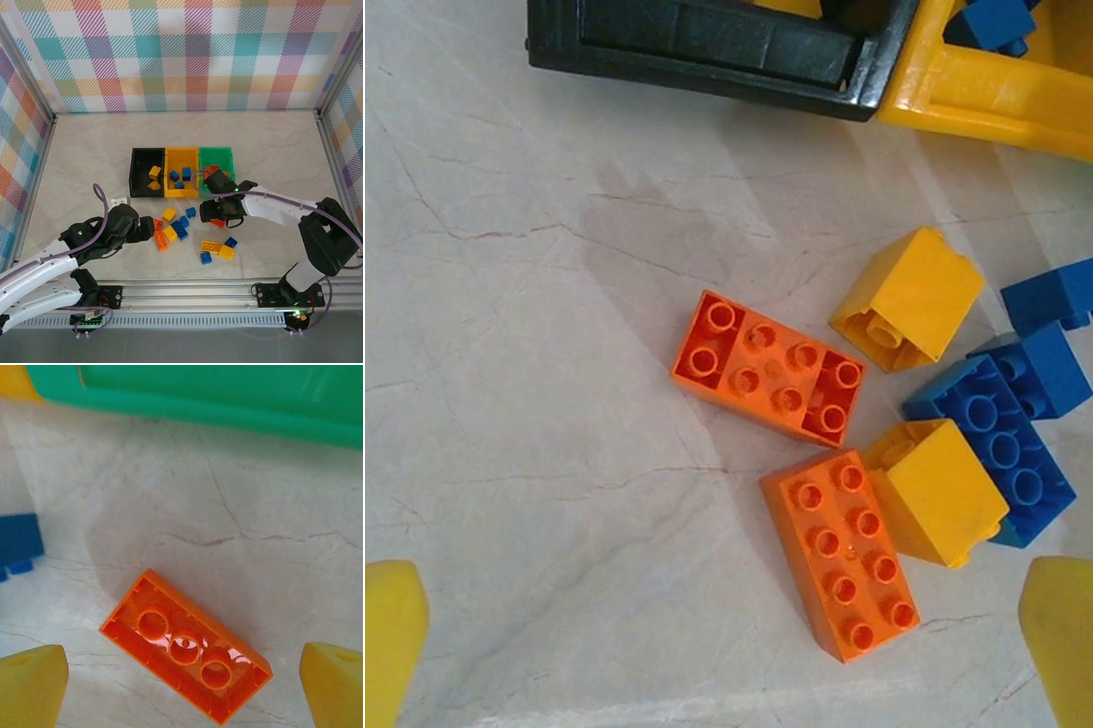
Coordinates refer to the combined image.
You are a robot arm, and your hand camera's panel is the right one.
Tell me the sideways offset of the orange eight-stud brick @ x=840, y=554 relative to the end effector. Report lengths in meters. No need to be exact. right 0.04 m
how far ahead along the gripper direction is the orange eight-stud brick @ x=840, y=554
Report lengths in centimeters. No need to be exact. approx. 8 cm
